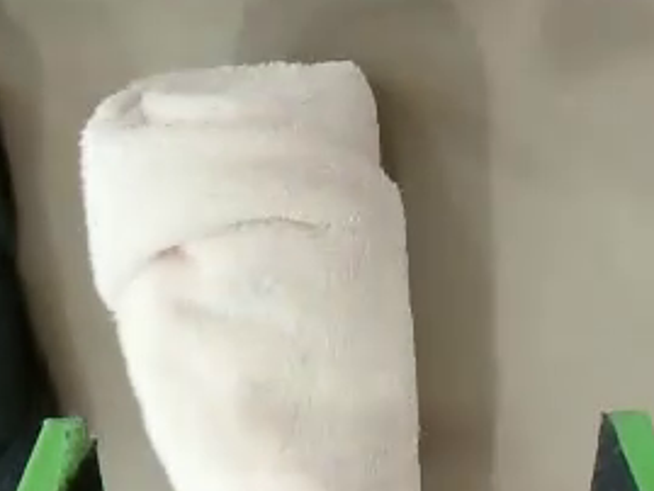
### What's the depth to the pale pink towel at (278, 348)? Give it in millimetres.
Maybe 204 mm.

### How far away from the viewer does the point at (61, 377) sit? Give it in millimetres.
Around 379 mm.

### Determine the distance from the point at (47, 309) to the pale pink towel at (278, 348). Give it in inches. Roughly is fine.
Estimated: 8 in.

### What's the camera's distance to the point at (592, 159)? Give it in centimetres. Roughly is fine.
Approximately 21 cm.

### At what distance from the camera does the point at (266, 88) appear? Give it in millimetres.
203 mm from the camera.

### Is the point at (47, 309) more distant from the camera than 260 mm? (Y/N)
Y

